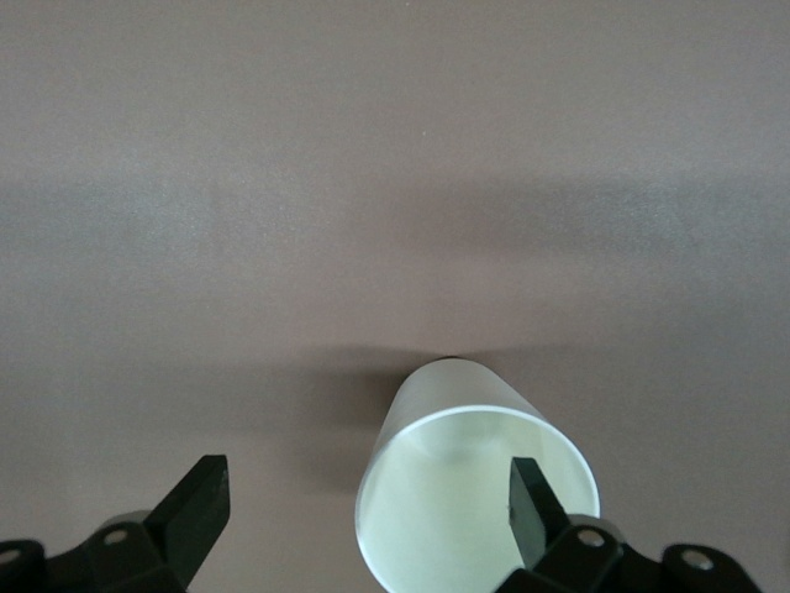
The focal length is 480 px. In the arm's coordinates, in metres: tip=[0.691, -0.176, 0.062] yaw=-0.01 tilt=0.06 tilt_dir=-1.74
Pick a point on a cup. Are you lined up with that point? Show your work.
Cup: pixel (435, 534)
Where the gripper would land: (368, 482)
Gap right in the image ~ 0.023 m
Gap up in the image ~ -0.034 m
Image right, in the arm's axes = (cos(yaw), sin(yaw)) = (cos(-0.01), sin(-0.01)) = (1.000, -0.010)
Image up, in the arm's axes = (-sin(yaw), cos(yaw)) = (0.010, 1.000)
Move = gap right * image right + gap up * image up = 0.023 * (1.000, -0.010) + (-0.034) * (0.010, 1.000) = (0.023, -0.034) m
Target = tip + move = (0.691, -0.176) + (0.023, -0.034) = (0.714, -0.210) m
Length of the move = sqrt(0.023**2 + (-0.034)**2) = 0.041 m
Lined up (within 0.02 m)? 0.041 >= 0.02, so no
